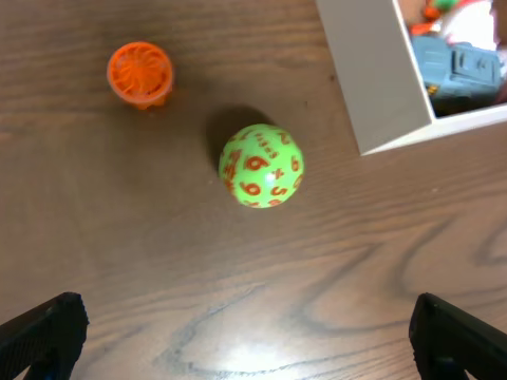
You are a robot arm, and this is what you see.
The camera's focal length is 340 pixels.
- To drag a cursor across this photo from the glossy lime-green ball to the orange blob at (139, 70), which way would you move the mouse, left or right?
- left
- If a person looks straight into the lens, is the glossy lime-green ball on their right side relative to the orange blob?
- no
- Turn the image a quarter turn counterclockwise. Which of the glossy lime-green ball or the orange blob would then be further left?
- the orange blob
